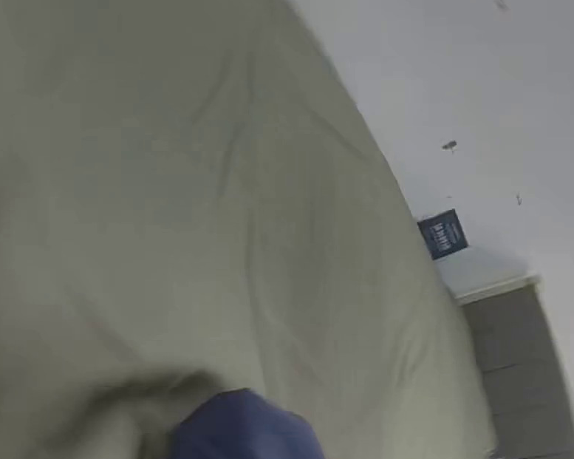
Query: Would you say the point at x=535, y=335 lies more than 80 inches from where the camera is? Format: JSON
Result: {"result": false}
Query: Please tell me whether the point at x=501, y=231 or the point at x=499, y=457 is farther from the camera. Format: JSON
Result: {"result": "point at x=501, y=231"}
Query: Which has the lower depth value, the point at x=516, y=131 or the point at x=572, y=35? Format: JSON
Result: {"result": "point at x=572, y=35"}
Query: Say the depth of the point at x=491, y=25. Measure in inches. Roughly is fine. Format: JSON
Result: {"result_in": 37}
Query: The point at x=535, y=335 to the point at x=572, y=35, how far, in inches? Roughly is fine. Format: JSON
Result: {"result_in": 37}
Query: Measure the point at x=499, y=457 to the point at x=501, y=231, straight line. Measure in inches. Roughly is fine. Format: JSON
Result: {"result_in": 29}
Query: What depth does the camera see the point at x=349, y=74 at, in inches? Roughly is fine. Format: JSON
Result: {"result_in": 43}
